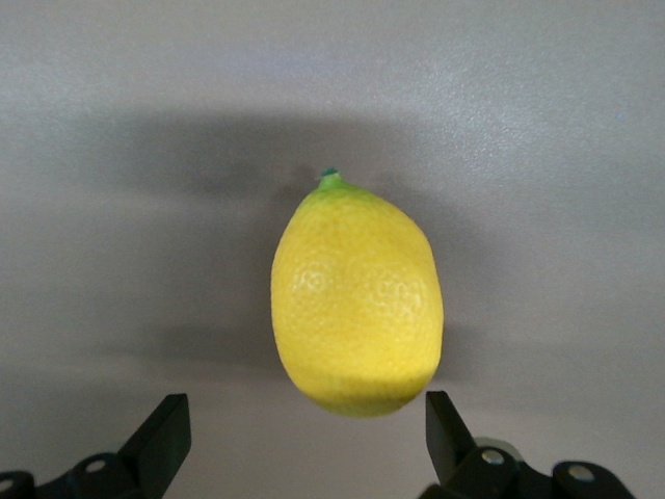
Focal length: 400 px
which is nearer, the spot at pixel <101, 373> or the spot at pixel <356, 197>
Of the spot at pixel <101, 373> and the spot at pixel <356, 197>, the one in front from the camera's view is the spot at pixel <356, 197>.

Which is at less depth: the spot at pixel <138, 454> or the spot at pixel <89, 283>?
From the camera's viewpoint, the closer of the spot at pixel <138, 454> and the spot at pixel <89, 283> is the spot at pixel <138, 454>.

please estimate depth for the spot at pixel <615, 241>
In cm, please.
In camera coordinates, the spot at pixel <615, 241> has a depth of 16.2 centimetres.

Who's farther from the camera here, the spot at pixel <391, 59> or the spot at pixel <632, 366>?
Out of the spot at pixel <391, 59> and the spot at pixel <632, 366>, the one further from the camera is the spot at pixel <632, 366>.

